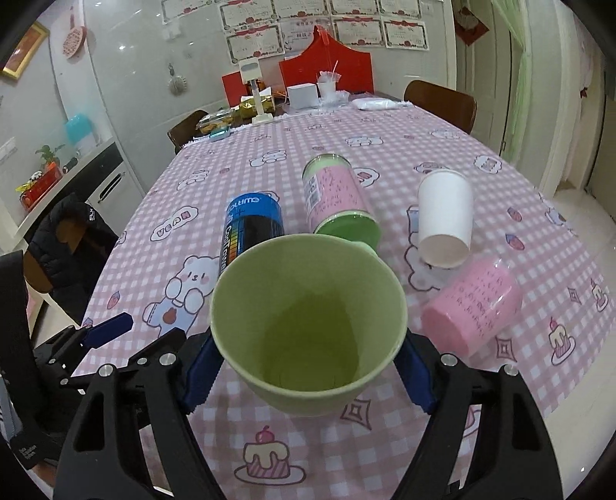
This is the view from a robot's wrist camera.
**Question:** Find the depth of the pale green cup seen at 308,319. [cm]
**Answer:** approx. 15.0cm

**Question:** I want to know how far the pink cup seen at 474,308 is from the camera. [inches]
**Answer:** approx. 5.0in

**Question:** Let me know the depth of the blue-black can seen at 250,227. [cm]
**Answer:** approx. 20.5cm

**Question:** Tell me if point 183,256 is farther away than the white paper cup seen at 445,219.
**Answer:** yes

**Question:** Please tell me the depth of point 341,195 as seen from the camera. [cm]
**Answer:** approx. 21.5cm

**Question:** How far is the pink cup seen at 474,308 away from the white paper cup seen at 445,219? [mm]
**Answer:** approx. 94mm

